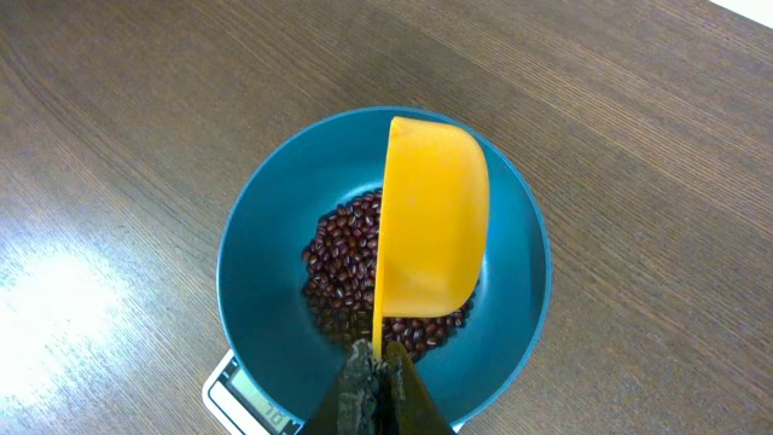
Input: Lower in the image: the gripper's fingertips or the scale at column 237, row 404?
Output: the scale at column 237, row 404
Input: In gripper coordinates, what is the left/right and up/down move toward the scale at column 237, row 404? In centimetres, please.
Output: left 10.2 cm, down 16.0 cm
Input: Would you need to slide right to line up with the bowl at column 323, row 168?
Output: no
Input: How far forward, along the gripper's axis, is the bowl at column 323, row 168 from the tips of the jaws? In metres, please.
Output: 0.165 m
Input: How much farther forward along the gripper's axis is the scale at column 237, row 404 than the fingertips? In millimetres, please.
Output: 120 mm
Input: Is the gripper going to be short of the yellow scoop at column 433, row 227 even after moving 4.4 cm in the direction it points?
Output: no
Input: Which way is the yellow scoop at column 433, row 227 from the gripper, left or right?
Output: right
